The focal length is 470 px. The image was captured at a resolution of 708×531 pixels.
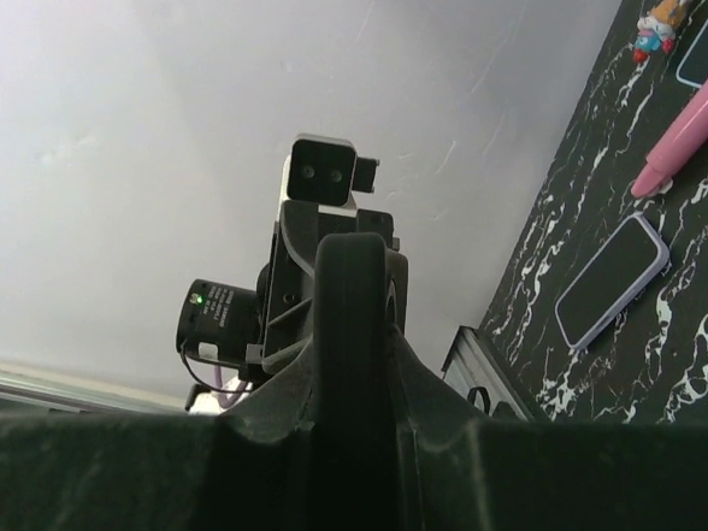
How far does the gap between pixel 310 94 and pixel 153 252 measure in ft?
1.147

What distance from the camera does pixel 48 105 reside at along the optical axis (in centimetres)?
68.1

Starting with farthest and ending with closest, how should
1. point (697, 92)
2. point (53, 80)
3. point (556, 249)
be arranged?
1. point (53, 80)
2. point (556, 249)
3. point (697, 92)

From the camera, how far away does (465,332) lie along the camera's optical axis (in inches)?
32.57

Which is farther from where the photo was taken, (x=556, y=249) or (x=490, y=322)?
(x=490, y=322)

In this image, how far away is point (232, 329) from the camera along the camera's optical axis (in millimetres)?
325

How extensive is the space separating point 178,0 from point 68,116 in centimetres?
23.0

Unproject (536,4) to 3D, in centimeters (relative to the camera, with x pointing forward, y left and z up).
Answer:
(67.7, -26.4, 37.9)

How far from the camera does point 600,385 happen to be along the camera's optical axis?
48.0 centimetres

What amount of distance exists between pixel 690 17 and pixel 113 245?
2.684 feet

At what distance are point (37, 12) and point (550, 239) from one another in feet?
2.499

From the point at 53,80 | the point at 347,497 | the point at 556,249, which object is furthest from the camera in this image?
the point at 53,80

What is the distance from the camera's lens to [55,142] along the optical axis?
0.698 m

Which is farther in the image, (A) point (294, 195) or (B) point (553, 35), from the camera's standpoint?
(B) point (553, 35)

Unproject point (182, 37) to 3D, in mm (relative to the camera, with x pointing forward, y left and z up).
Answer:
(665, 240, 318)

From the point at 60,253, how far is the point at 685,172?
2.773ft

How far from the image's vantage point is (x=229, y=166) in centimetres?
72.5

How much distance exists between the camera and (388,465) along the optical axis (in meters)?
0.078

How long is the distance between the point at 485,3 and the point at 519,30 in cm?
6.4

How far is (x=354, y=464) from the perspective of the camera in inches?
3.06

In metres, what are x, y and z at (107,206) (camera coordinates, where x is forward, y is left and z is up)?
(0.732, 0.379, 0.091)

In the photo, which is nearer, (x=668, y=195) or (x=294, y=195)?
(x=294, y=195)

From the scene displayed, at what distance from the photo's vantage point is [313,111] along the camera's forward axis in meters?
0.706
